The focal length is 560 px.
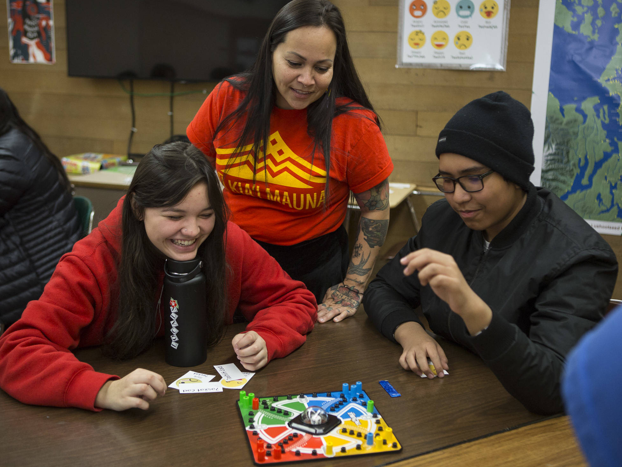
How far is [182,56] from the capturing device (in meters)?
3.36

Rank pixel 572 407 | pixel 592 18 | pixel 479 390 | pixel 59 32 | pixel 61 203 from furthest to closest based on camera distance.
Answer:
pixel 59 32
pixel 592 18
pixel 61 203
pixel 479 390
pixel 572 407

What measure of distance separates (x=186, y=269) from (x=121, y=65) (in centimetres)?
283

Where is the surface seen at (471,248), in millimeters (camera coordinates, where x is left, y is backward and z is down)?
(-376, -1304, 36)

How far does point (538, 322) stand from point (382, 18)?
7.81ft

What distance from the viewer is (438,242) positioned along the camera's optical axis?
1394mm

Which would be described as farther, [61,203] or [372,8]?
[372,8]

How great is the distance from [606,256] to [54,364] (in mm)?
1068

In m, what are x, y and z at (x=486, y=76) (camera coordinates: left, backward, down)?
(-0.93, -2.95, -0.83)

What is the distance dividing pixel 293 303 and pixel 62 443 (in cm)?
61

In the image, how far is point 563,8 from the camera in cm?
278

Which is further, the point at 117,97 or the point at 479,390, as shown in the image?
the point at 117,97

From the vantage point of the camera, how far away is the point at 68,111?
148 inches

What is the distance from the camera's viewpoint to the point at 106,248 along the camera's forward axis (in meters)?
1.19

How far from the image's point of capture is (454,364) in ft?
3.86

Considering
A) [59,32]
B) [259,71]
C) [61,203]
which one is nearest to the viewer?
[259,71]

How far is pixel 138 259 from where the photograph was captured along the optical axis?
1174 mm

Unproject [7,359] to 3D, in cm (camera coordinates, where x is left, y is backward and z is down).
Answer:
(55, -101, 23)

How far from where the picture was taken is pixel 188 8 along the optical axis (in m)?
3.29

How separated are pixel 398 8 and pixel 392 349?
2312 mm

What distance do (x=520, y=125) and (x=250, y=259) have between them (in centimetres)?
68

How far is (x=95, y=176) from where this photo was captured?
3.21m

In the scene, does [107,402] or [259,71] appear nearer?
[107,402]
